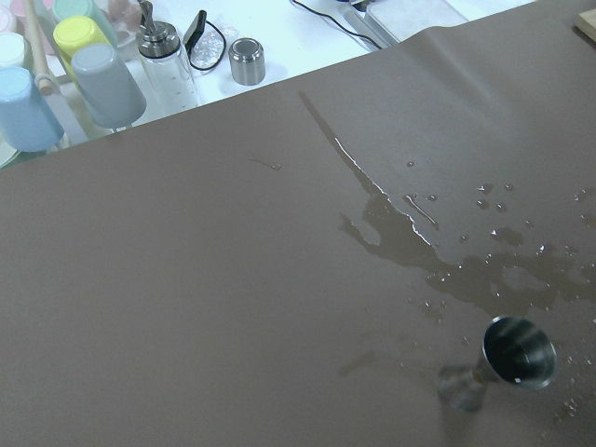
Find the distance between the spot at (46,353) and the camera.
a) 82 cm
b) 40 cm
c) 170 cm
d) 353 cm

b)

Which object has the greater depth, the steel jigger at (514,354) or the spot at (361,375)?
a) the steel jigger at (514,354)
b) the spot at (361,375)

b)

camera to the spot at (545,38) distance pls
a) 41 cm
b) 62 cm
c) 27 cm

b)

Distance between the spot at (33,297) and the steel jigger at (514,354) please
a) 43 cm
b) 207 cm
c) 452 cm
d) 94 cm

a)

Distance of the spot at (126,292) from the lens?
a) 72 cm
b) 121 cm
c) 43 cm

c)

